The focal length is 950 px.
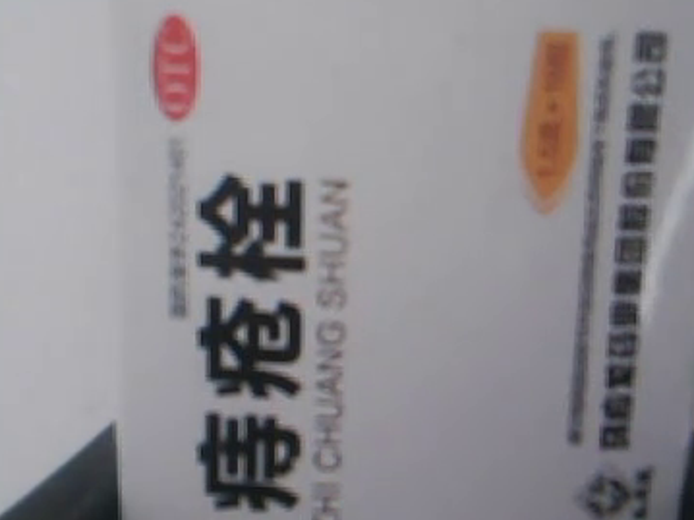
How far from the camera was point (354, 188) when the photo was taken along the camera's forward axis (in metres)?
0.081

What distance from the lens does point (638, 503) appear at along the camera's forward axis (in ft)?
0.303

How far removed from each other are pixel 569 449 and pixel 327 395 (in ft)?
0.076

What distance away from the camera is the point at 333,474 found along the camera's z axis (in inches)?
3.47

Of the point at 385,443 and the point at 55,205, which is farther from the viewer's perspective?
the point at 55,205

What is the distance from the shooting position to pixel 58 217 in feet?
0.672

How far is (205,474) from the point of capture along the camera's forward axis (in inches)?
3.52

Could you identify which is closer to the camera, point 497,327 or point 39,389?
point 497,327

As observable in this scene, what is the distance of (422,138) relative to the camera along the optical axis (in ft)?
0.259

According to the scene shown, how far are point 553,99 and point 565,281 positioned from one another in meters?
0.016

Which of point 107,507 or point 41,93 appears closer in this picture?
point 107,507

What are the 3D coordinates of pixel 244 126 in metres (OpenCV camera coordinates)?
(-0.009, -0.011, 0.080)

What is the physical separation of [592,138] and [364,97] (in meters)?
0.020

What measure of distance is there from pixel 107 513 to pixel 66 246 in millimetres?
123

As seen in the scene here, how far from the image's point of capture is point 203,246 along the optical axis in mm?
84

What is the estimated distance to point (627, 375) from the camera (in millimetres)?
88

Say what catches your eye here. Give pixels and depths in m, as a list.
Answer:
- medicine box [426,304]: 0.083 m

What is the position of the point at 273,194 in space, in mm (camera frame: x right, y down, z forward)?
(-6, -6, 82)
